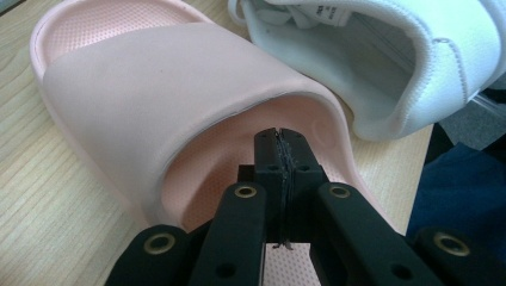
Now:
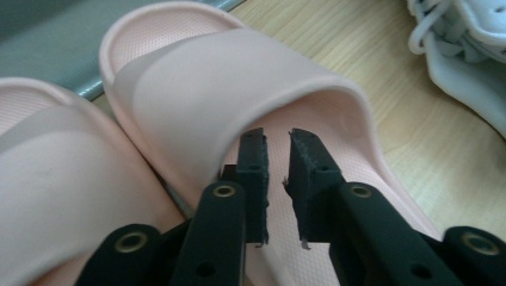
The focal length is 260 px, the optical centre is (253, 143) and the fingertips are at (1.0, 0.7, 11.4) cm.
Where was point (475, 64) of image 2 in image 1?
[309, 30]
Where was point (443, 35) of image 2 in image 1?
[268, 2]
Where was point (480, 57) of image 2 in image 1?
[310, 23]
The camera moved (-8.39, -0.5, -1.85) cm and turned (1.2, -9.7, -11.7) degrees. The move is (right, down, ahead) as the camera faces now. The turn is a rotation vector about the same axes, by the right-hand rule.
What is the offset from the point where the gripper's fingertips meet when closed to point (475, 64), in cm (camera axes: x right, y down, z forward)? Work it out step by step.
Same point in image 1: (309, 30)
Lens distortion: small
With the camera's turn undone = (309, 30) rotated by (-1.2, 9.7, 11.7) degrees = (379, 49)
Parallax in x = 379 - 475 = -96 px
Pixels from centre = 379 - 253 = 126 px
Depth = (focal length * move right - pixels from centre * move ahead) / parallax = (260 * (-8.39) - 126 * (-1.85)) / (-96) = (-2181.4 - (-233.1)) / (-96) = -1948.3 / (-96) = 20.3 cm
Right of the camera ~ 17.6 cm
Down from the camera ~ -6.2 cm
From the fingertips = (right, down, depth) - fingertips = (17.6, -6.2, 20.3) - (1.0, 0.7, 11.4) = (16.6, -6.9, 8.9) cm
Would closing now pinch that exact spot? no
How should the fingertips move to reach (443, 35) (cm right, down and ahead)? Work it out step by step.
Same point in image 1: (268, 2)
Lens distortion: small
With the camera's turn undone = (268, 2) rotated by (-1.2, 9.7, 11.7) degrees = (341, 15)
Parallax in x = 341 - 443 = -102 px
Pixels from centre = 341 - 253 = 88 px
Depth = (focal length * move right - pixels from centre * move ahead) / parallax = (260 * (-8.39) - 88 * (-1.85)) / (-102) = (-2181.4 - (-162.8)) / (-102) = -2018.6 / (-102) = 19.8 cm
Right of the camera ~ 14.7 cm
Down from the camera ~ -8.4 cm
From the fingertips = (right, down, depth) - fingertips = (14.7, -8.4, 19.8) - (1.0, 0.7, 11.4) = (13.7, -9.1, 8.4) cm
Would closing now pinch that exact spot? no
